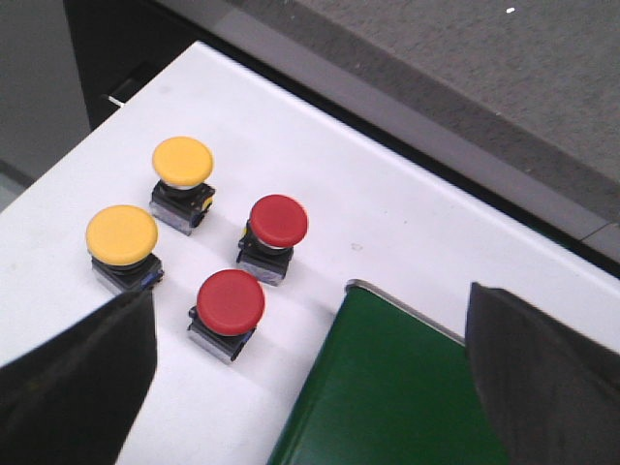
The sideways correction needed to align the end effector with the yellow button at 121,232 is 4 in left.
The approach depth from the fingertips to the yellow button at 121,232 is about 6 in.
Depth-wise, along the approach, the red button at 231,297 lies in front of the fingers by 5 in.
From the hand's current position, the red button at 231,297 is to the left.
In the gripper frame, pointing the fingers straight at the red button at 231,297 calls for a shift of 2 in left and 3 in down.
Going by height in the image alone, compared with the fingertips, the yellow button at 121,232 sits higher.
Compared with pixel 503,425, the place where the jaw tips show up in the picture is higher.
